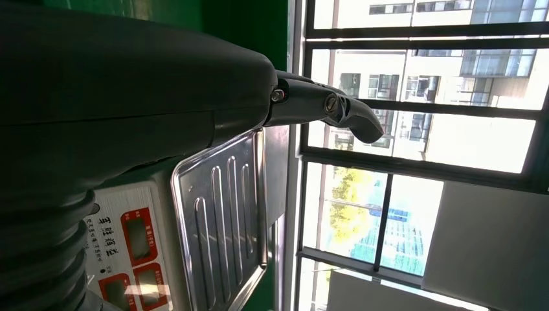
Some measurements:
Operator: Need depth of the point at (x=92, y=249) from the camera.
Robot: 26.8 cm
